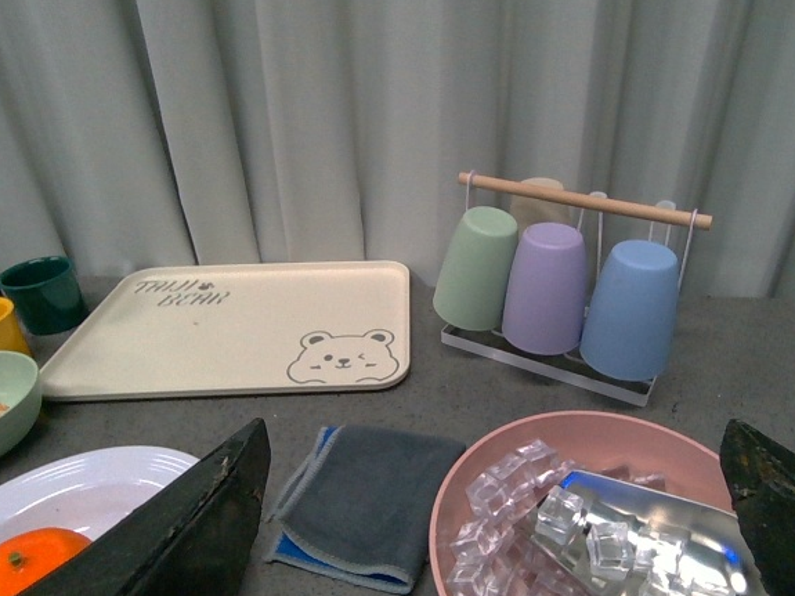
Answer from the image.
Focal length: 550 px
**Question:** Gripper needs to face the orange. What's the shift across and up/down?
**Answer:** Left by 25.3 cm, down by 22.5 cm

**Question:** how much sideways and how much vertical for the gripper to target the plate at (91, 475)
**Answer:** Left by 27.9 cm, down by 25.5 cm

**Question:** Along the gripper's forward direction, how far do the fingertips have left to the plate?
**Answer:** 22.7 cm

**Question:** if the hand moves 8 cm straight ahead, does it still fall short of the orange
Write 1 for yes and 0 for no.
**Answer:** 1

